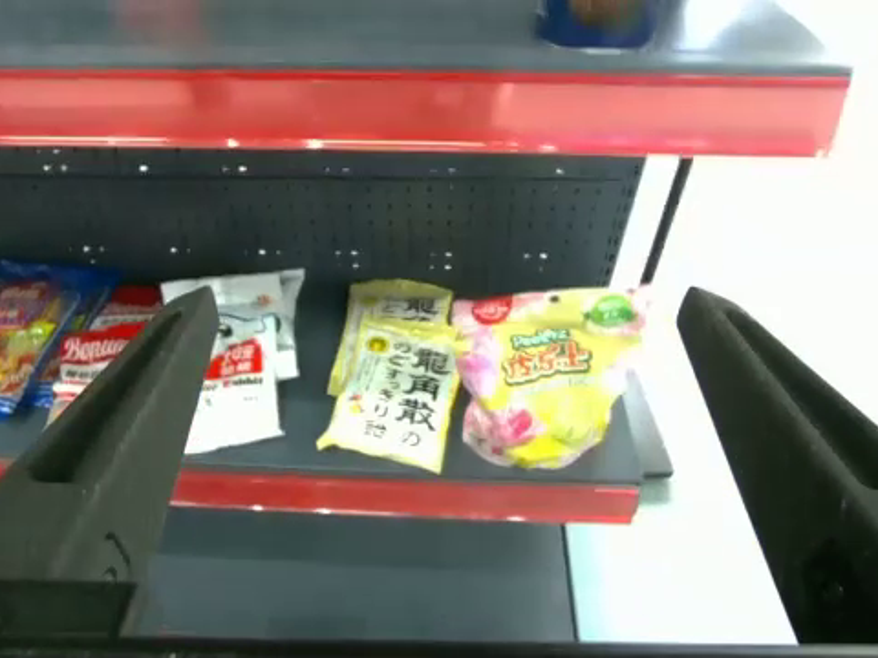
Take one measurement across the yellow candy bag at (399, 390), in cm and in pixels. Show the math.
Real span ≈ 12.0 cm
Opposite edges: (347, 379), (453, 402)
Apparent span = √((453 - 347)² + (402 - 379)²) = 108 px
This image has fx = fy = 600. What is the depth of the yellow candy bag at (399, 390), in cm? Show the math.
Distance = focal length × real span / apparent span = 600 × 12.0 / 108 = 66.7 cm
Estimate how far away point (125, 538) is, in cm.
8.5
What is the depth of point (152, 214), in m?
0.77
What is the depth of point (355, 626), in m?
0.90
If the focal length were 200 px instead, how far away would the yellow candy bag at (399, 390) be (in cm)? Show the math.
Distance = focal length × real span / apparent span = 200 × 12.0 / 108 = 22.2 cm
